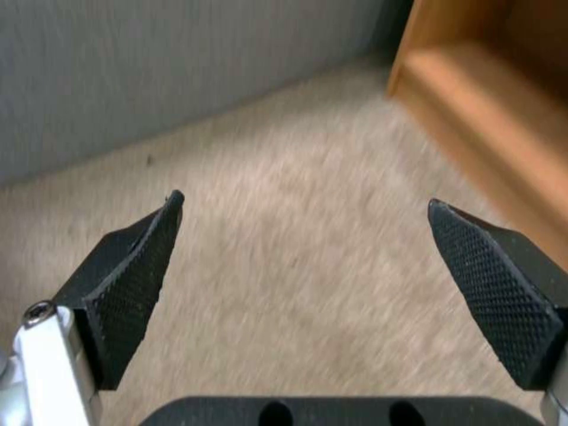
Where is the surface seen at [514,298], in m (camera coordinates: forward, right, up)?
(0.077, 0.062, -0.017)

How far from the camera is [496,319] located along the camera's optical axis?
83mm

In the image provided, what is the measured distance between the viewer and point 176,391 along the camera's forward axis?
27.5 cm

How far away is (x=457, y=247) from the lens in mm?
102

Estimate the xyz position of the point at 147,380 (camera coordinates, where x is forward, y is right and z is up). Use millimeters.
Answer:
(276, -131, -121)

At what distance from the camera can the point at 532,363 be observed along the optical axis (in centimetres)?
7.2

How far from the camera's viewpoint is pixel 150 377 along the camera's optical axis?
0.28 metres

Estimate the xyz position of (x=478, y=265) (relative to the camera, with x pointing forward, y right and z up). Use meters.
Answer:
(0.091, 0.062, -0.013)

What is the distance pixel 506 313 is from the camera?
0.08m

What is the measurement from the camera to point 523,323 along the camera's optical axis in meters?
0.07

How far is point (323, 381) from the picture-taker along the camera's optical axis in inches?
11.72

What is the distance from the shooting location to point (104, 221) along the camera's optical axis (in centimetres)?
35.8
